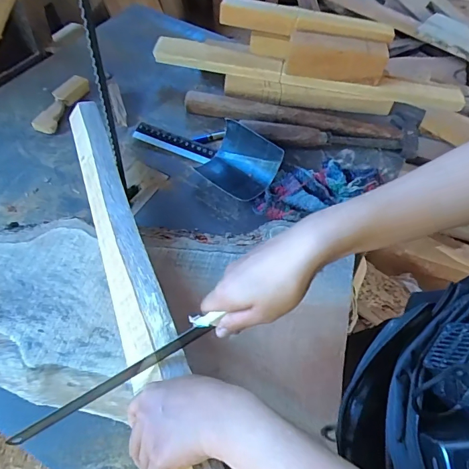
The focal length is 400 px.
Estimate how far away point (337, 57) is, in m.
0.635
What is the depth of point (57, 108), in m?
0.625
